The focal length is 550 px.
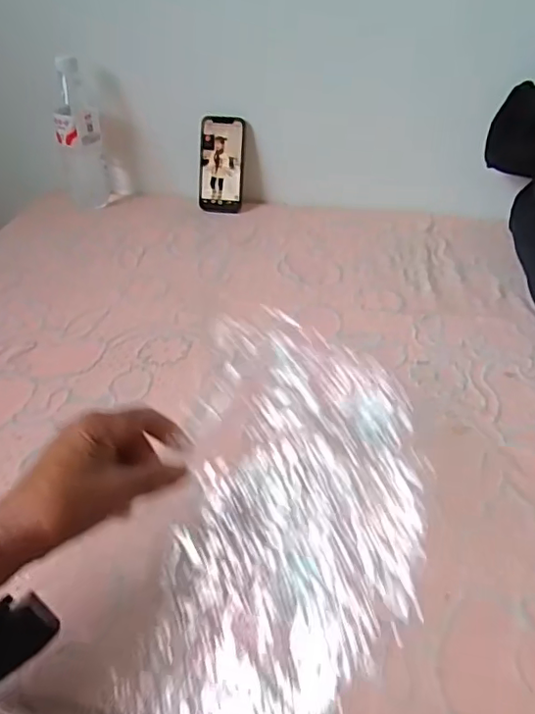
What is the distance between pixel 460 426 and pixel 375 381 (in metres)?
0.214

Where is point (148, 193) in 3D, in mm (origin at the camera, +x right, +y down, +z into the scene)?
(-210, -287, 964)

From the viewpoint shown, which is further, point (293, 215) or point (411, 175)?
point (411, 175)

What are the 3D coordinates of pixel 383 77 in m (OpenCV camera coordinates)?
(0.214, -0.513, 1.007)

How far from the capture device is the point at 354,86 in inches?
40.27

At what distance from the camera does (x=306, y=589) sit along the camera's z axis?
0.348 meters

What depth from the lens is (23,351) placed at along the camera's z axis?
608mm

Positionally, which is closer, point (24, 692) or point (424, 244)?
point (24, 692)

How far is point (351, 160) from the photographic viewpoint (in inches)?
42.20

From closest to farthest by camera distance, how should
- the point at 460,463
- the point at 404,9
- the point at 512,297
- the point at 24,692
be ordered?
the point at 24,692, the point at 460,463, the point at 512,297, the point at 404,9

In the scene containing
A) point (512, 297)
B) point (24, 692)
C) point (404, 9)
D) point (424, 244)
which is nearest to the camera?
point (24, 692)

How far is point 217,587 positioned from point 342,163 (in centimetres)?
92.2

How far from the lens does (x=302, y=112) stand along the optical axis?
1.044 meters

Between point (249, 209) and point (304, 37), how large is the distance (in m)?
0.349

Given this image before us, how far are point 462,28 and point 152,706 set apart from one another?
3.459ft

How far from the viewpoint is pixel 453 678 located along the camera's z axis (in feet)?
1.144

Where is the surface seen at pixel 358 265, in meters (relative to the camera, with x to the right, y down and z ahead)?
(0.128, -0.130, 0.775)

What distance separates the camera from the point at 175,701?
333 millimetres

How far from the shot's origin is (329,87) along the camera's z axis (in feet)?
3.363

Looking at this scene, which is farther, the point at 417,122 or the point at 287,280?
the point at 417,122

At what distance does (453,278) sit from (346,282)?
0.488ft

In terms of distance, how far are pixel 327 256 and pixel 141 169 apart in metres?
0.388

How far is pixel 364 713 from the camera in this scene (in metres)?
0.329
